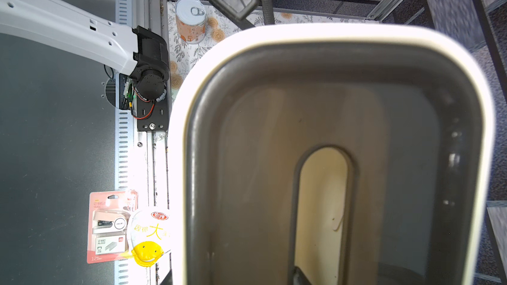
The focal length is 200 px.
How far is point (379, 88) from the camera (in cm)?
7.1
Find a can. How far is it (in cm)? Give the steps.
Position in the image: (190, 10)
Endpoints: (176, 21), (205, 18)
Span in the image = √((205 − 176)² + (21 − 18)²) = 29 px
Real span ≈ 7.3 cm
Distance = focal length × real span ÷ span in the image = 200 × 7.3 ÷ 29 = 50.3 cm
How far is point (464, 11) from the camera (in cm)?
53.0
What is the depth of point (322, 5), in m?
0.687
